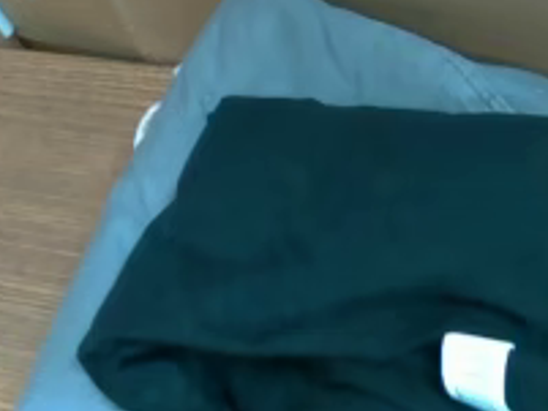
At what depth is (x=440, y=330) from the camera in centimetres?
34.1

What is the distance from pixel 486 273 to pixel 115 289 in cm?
14.8

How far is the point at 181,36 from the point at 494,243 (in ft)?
0.84

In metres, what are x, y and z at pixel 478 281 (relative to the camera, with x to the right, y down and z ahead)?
(0.077, 0.030, 0.345)

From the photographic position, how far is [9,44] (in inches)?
23.58

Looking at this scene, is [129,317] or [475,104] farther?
[475,104]

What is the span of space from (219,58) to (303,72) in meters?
0.04

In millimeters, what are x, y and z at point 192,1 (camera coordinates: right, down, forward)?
(-46, -110, 495)

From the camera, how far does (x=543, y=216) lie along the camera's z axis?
35.1 centimetres

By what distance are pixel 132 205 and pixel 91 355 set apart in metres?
0.08

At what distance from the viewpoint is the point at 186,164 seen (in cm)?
39.5

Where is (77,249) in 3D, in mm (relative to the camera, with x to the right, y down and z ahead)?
(-117, 26, 517)

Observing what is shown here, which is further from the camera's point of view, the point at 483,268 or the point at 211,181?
the point at 211,181

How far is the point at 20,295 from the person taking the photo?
50.8 centimetres

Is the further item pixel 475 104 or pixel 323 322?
pixel 475 104

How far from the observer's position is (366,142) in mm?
379

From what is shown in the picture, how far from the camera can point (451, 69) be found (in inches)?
15.85

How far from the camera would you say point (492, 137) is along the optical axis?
0.37m

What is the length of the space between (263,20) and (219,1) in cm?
6.7

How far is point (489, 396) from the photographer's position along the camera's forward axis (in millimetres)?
328

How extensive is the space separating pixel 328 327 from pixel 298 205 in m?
0.05
